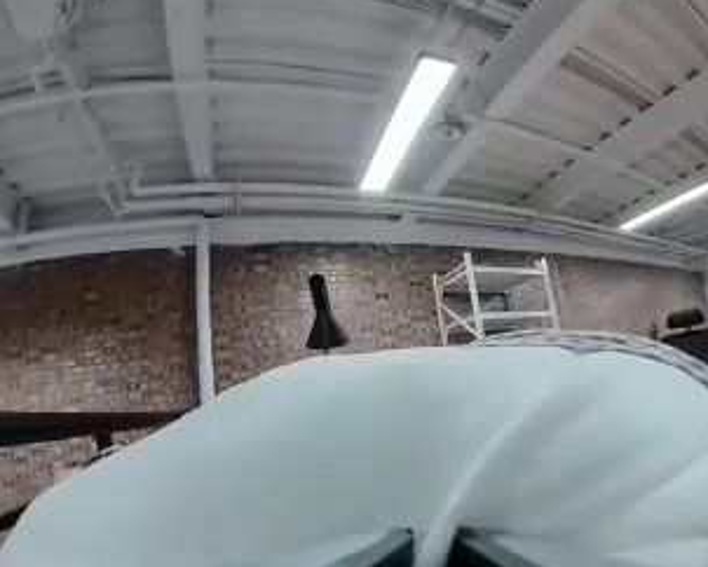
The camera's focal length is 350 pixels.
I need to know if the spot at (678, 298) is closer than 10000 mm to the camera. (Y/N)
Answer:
Y.
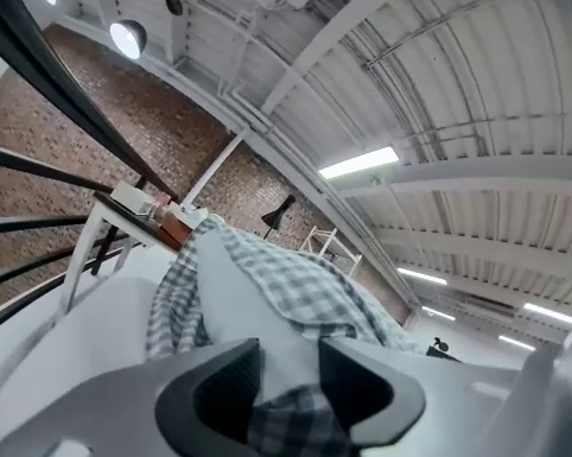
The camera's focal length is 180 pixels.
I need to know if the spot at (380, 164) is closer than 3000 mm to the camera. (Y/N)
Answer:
Y.
